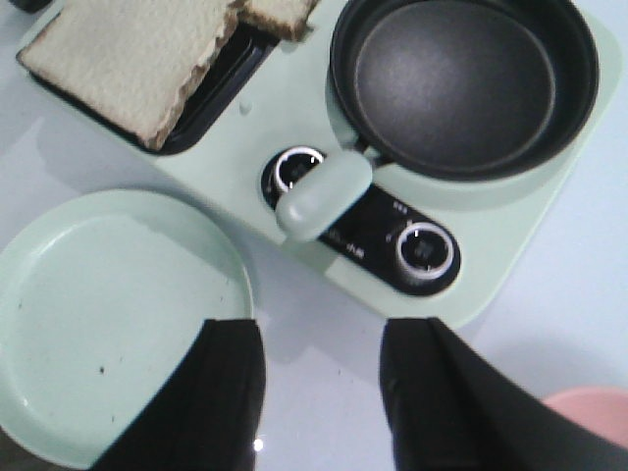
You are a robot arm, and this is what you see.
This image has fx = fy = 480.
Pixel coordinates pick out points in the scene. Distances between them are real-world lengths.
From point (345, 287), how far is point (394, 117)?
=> 11.6 centimeters
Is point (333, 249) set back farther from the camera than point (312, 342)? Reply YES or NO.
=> NO
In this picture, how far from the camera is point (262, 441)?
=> 32.2 centimeters
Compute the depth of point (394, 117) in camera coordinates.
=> 31.6 centimeters
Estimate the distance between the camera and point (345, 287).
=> 28.8 centimeters
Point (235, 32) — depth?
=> 33.2 centimeters
